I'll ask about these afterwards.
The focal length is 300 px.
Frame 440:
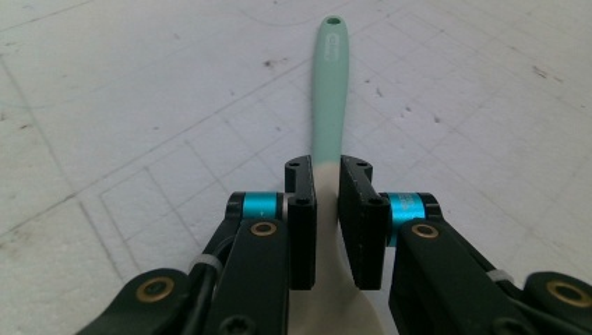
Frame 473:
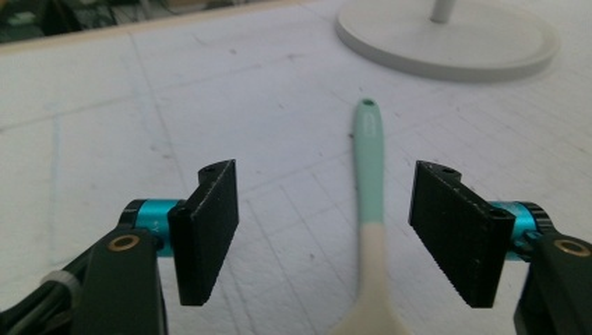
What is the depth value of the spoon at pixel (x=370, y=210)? About 152 mm
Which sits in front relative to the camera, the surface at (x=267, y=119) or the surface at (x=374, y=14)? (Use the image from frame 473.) The surface at (x=267, y=119)
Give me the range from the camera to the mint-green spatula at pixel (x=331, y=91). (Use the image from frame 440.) About 139 mm
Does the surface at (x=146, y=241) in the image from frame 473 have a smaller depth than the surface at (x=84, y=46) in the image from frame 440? Yes
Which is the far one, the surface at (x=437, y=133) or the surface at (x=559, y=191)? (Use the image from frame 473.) The surface at (x=437, y=133)
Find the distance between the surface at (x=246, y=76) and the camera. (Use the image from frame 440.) About 155 mm
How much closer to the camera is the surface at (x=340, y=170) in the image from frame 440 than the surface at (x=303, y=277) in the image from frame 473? 28 mm
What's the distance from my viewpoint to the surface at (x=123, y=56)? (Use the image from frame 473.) About 274 mm
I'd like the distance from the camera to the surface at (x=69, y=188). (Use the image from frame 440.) About 119 mm
